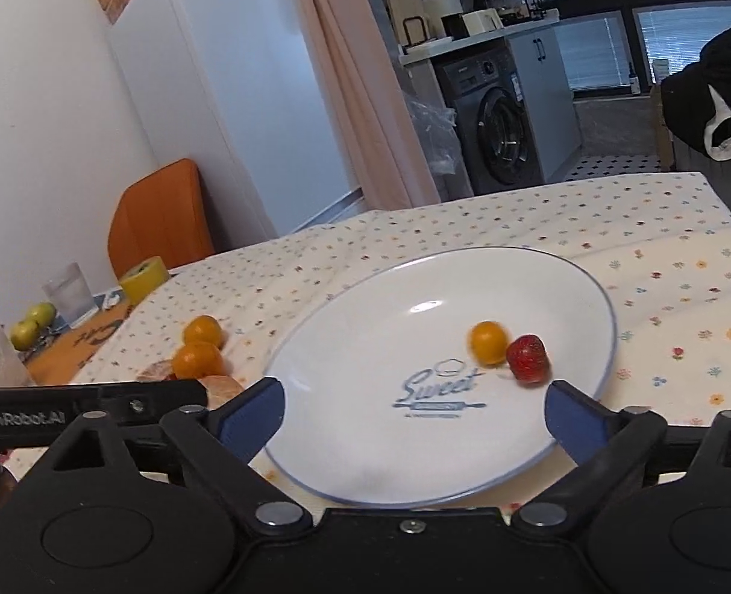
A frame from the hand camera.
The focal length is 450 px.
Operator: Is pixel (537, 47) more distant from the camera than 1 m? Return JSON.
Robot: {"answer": true}
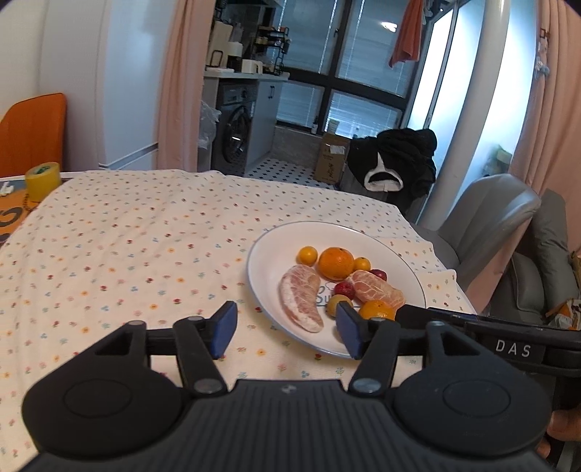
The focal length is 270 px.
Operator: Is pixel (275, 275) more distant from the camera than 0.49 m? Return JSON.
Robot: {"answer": false}
